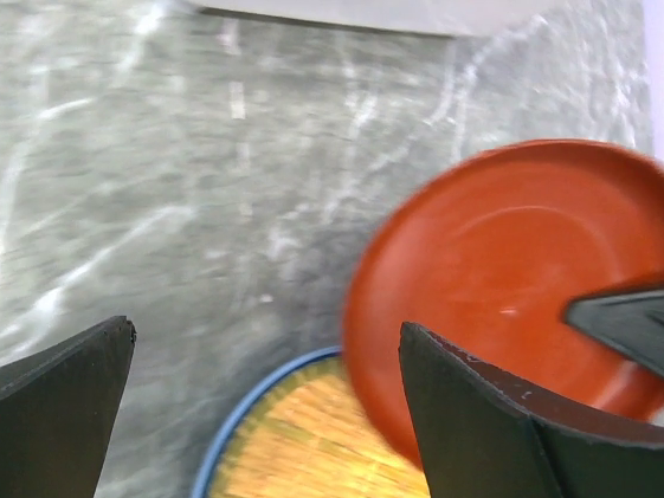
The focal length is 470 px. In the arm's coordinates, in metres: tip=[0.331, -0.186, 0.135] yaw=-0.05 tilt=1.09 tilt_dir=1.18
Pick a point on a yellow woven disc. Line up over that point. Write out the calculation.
Yellow woven disc: pixel (309, 485)
Going straight down, the gripper lands at: (154, 327)
Error right in the picture ≈ 0.097 m
Error up in the picture ≈ -0.096 m
Picture right, in the arm's axes = (cos(yaw), sin(yaw)) = (cos(-0.05), sin(-0.05)) = (0.999, -0.050)
Picture up, in the arm's axes = (-sin(yaw), cos(yaw)) = (0.050, 0.999)
Move = error right * picture right + error up * picture up = 0.097 * (0.999, -0.050) + (-0.096) * (0.050, 0.999) = (0.092, -0.101) m
New position = tip + move = (0.331, -0.186) + (0.092, -0.101) = (0.423, -0.287) m
Distance to move = sqrt(0.092^2 + (-0.101)^2) = 0.137 m
Already lined up (within 0.02 m)? 0.137 >= 0.02, so no
